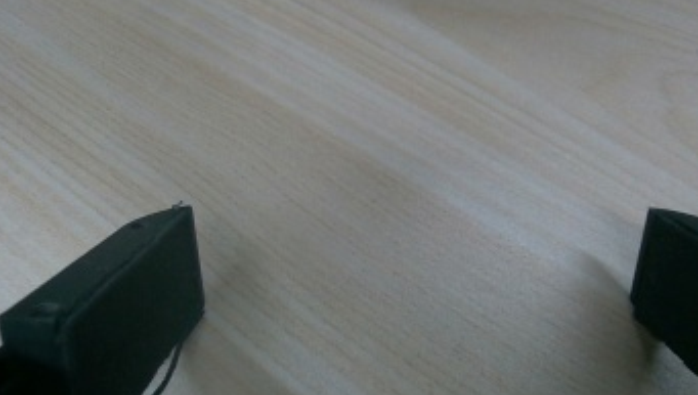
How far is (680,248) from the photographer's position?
7.1 cm

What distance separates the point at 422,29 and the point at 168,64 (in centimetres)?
7.5

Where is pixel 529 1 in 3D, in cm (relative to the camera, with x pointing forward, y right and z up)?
(13.6, 5.7, 6.2)

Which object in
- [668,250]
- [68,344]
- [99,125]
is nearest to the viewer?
[68,344]

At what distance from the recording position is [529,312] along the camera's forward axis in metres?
0.094

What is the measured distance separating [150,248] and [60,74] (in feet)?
0.309

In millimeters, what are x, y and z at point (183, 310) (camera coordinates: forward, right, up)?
(77, -28, -19)

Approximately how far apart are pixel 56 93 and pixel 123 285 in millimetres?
94

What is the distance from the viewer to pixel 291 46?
0.432 ft

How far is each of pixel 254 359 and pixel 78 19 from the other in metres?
0.119

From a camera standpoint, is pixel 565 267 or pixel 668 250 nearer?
pixel 668 250

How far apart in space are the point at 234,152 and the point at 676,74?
4.92 inches

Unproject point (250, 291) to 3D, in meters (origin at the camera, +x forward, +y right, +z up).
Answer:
(0.100, -0.022, -0.021)

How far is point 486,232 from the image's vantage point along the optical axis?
0.103 metres

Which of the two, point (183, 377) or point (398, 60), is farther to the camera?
point (398, 60)

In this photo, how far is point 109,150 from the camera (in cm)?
11.9

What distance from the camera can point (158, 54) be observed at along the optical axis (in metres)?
0.133

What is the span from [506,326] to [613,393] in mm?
24

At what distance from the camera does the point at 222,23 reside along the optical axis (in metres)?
0.137

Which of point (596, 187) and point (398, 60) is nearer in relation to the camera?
point (596, 187)

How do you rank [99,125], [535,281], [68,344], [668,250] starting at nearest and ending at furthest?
[68,344], [668,250], [535,281], [99,125]

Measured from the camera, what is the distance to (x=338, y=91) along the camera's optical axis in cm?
12.4

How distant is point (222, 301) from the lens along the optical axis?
10.0 cm
